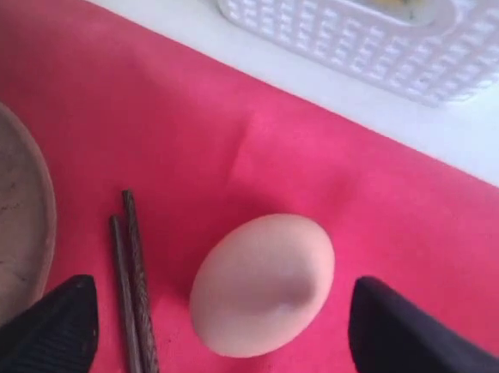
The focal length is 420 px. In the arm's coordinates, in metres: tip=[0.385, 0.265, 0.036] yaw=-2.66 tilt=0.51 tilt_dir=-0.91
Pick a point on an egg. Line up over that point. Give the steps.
Egg: pixel (263, 283)
Going straight down, the gripper lands at: (225, 293)
Error right in the image ≈ 0.012 m
Error up in the image ≈ 0.004 m
Image right, in the arm's axes = (cos(yaw), sin(yaw)) = (cos(-2.66), sin(-2.66)) = (-0.886, -0.463)
Image up, in the arm's axes = (-sin(yaw), cos(yaw)) = (0.463, -0.886)
Move = error right · image right + error up · image up = 0.012 · (-0.886, -0.463) + 0.004 · (0.463, -0.886) = (-0.009, -0.009) m
New position = tip + move = (0.385, 0.265) + (-0.009, -0.009) = (0.376, 0.256) m
Distance to move = √((-0.009)² + (-0.009)²) = 0.013 m
Lined up to begin with (within 0.02 m)? 0.013 < 0.02, so yes
